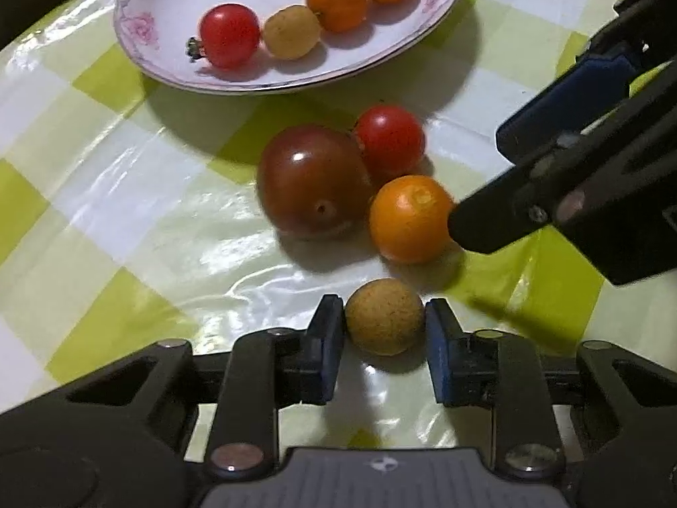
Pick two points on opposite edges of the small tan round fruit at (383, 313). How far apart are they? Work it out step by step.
Actual span ~ 2.4 cm
Endpoints: (373, 281), (397, 354)
Apparent span = sqrt((397 - 373)**2 + (354 - 281)**2) = 77 px
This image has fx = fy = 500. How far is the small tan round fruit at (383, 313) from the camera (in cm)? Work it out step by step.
Depth = focal length * actual span / apparent span = 500 * 2.4 / 77 = 15.6 cm
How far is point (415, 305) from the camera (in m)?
0.15
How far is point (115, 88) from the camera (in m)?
0.23
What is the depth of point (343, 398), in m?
0.15
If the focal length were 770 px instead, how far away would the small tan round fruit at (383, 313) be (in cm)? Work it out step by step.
Depth = focal length * actual span / apparent span = 770 * 2.4 / 77 = 24.0 cm
